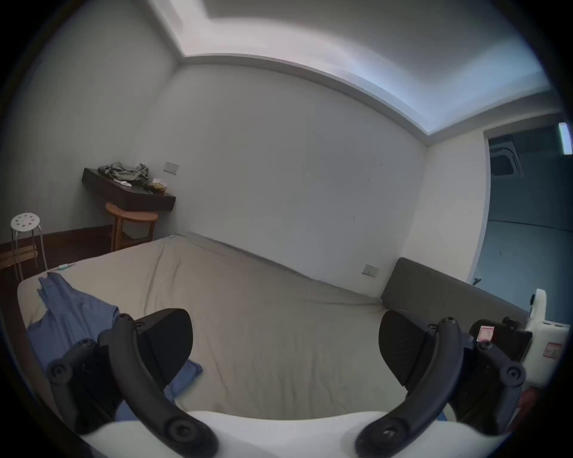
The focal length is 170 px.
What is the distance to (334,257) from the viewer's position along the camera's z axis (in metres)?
1.50

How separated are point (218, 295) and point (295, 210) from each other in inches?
37.95

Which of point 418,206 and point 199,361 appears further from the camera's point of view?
point 418,206

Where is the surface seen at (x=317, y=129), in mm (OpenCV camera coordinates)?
(278, -924, 1376)

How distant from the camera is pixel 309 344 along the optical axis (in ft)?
1.98

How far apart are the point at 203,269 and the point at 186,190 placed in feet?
3.15

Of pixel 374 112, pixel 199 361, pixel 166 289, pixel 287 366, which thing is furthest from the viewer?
pixel 374 112

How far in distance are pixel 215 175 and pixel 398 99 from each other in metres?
2.15

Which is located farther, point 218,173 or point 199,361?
point 218,173

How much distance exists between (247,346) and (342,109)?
1944mm

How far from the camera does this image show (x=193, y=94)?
1280 millimetres

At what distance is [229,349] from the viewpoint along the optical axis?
43.5cm

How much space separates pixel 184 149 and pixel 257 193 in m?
0.90

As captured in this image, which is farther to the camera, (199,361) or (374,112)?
(374,112)

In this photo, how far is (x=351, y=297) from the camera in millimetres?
1371

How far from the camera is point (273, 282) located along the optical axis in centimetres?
110.4

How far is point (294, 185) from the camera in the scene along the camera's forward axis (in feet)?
4.69

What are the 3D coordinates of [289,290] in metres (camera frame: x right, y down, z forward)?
(0.020, 0.401, 1.081)

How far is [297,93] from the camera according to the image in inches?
52.16

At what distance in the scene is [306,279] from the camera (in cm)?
140.9

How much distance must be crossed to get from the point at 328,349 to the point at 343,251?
100.9 cm

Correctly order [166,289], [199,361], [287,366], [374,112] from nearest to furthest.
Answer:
[199,361], [287,366], [166,289], [374,112]

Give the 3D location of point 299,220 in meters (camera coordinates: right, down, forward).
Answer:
(0.106, -0.079, 1.461)
